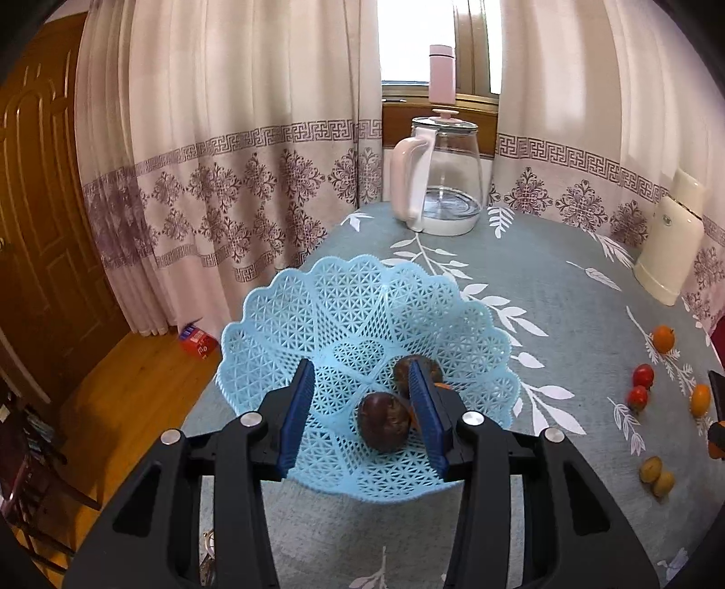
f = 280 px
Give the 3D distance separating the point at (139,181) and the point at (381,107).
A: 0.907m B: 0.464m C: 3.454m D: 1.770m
A
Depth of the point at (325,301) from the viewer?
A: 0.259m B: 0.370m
A
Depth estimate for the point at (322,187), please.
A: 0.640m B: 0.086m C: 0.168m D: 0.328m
A
